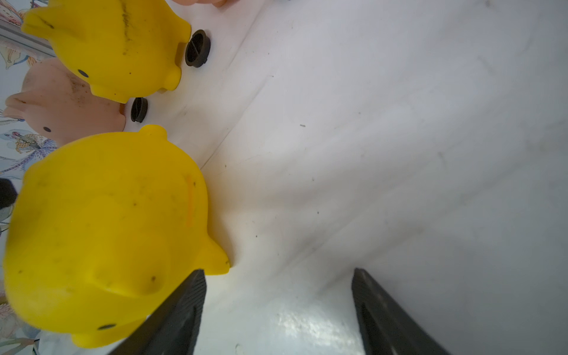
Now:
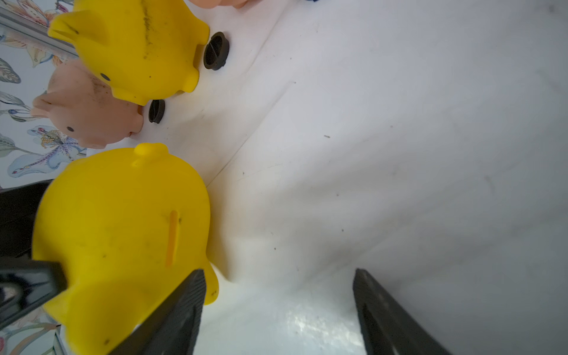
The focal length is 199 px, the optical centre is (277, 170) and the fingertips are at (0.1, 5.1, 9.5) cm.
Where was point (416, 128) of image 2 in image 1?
[379, 114]
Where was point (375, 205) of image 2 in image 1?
[346, 187]
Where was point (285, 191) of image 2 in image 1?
[265, 179]
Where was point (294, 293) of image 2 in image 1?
[275, 276]
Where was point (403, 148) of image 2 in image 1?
[369, 133]
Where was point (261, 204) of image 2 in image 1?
[244, 193]
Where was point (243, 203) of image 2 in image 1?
[228, 193]
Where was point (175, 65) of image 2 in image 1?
[156, 62]
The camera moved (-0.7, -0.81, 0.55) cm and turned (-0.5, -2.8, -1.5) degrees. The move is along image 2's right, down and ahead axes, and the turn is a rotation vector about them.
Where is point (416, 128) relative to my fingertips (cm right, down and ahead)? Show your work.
Same point in image 1: (379, 114)
Lens distortion: small
Corrected for the turn = (379, 114) rotated by (0.5, 2.8, 1.5) degrees = (393, 113)
Shift in x = 393 − 416 = -23 px
Pixels from centre = 393 − 277 = 116 px
Depth = (focal length × move right − pixels from centre × move ahead) ÷ shift = (199 × (-0.7) − 116 × 0.55) ÷ (-23) = (-139.3 − 63.8) ÷ (-23) = -203.1 ÷ (-23) = 8.8 cm
Right of the camera ≈ 6.2 cm
Down from the camera ≈ -1.7 cm
From the fingertips = (right, down, depth) − fingertips = (6.2, -1.7, 8.8) − (0.1, 5.1, 9.5) = (6.1, -6.8, -0.7) cm
Would the fingertips close on that exact spot? no
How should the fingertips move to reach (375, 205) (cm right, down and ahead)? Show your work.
Same point in image 1: (346, 187)
Lens distortion: small
Corrected for the turn = (346, 187) rotated by (0.5, 2.8, 1.5) degrees = (357, 188)
Shift in x = 357 − 375 = -18 px
Pixels from centre = 357 − 277 = 80 px
Depth = (focal length × move right − pixels from centre × move ahead) ÷ shift = (199 × (-0.7) − 80 × 0.55) ÷ (-18) = (-139.3 − 44) ÷ (-18) = -183.3 ÷ (-18) = 10.2 cm
Right of the camera = (x − centre x) × depth ÷ focal length = (375 − 277) × 10.2 ÷ 199 = 5.0 cm
Down from the camera = (y − centre y) × depth ÷ focal length = (205 − 170) × 10.2 ÷ 199 = 1.8 cm
From the fingertips = (right, down, depth) − fingertips = (5.0, 1.8, 10.2) − (0.1, 5.1, 9.5) = (4.9, -3.3, 0.7) cm
Would the fingertips close on that exact spot? no
